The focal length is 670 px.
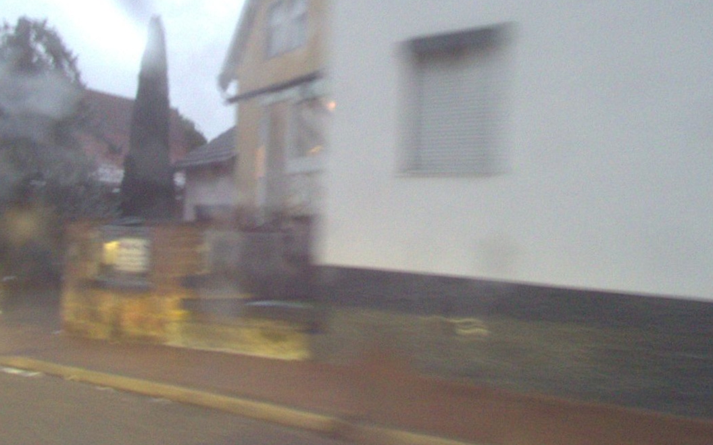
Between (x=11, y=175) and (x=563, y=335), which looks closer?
(x=563, y=335)

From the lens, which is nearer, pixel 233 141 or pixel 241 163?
pixel 241 163

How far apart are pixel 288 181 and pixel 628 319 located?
7.42 m

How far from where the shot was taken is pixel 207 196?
18.6 m

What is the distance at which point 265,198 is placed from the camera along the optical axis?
49.6 ft

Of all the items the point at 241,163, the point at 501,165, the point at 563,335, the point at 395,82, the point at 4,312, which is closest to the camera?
the point at 563,335

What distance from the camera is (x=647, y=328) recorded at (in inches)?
219

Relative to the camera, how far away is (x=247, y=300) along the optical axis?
28.7 feet

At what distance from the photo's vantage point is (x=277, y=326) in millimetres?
7606

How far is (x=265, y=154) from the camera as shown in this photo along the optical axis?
12863 mm

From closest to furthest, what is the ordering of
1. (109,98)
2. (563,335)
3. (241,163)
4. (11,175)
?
(563,335)
(241,163)
(11,175)
(109,98)

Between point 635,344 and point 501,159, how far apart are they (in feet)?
6.00

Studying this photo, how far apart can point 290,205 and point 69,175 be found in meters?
10.2

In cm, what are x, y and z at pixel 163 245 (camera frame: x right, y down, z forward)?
(-255, 29, 864)

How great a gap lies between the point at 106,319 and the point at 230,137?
1189 cm

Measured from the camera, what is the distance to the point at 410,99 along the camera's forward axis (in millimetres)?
6674

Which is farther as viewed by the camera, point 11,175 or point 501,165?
point 11,175

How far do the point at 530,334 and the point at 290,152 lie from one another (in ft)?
26.6

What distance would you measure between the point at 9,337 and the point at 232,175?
340 inches

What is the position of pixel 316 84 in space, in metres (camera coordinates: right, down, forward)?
(-0.66, -2.18, 10.90)

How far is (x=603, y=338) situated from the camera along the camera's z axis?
571cm

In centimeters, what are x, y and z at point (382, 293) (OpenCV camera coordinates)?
(25, 68, 677)

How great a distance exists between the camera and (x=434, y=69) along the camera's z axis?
6590 mm
